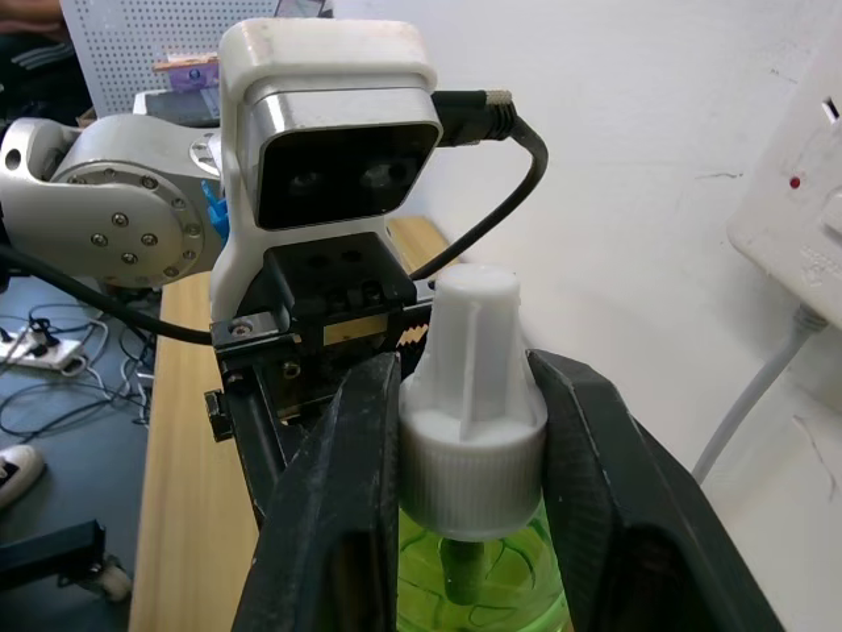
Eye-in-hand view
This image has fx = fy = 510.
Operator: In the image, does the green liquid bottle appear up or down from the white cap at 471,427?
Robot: down
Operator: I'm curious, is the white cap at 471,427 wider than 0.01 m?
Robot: yes
